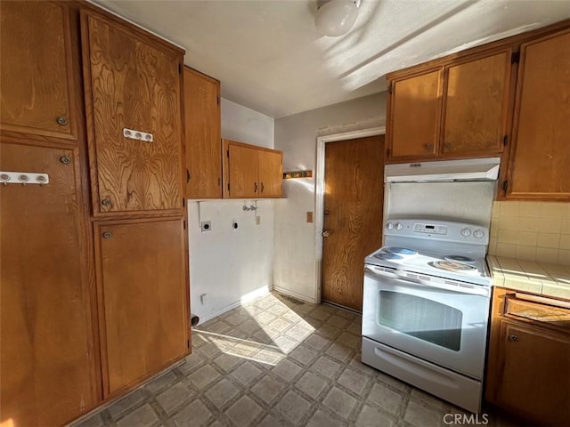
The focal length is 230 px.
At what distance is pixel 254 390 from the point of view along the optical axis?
1659 millimetres

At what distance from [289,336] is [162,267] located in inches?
54.3

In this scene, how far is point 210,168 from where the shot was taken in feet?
6.72

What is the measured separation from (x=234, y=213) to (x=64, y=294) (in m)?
1.67

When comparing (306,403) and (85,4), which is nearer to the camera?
(85,4)

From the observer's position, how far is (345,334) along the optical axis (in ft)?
7.61

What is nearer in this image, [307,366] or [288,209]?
[307,366]

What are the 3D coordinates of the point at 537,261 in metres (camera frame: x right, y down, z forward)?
(1.83, 0.34, 1.69)

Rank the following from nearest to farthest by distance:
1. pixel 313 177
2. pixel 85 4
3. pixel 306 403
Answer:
pixel 85 4, pixel 306 403, pixel 313 177

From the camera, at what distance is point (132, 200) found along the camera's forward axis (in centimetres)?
146

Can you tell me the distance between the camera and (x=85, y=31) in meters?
1.23

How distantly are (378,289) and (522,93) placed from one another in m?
1.57

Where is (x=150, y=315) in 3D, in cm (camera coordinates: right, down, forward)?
(-93, 71, 161)

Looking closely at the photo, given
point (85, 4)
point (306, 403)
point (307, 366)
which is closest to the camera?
point (85, 4)

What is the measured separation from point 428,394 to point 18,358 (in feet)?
7.91

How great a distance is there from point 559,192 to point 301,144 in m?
2.21

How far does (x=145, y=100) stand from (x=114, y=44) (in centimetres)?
31

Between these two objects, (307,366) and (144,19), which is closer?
(144,19)

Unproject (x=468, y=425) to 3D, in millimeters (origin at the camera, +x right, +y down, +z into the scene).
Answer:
(1109, 1281, 1408)

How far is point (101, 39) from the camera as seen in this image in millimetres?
1281

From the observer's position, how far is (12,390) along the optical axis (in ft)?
3.67

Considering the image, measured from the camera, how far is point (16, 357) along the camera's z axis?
112 centimetres

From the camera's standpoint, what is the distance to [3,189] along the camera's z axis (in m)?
1.05
